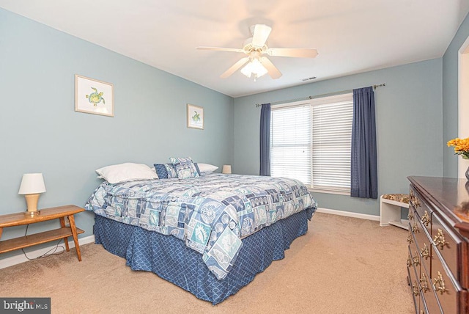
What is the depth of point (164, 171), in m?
3.385
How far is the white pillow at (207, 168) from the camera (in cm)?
419.1
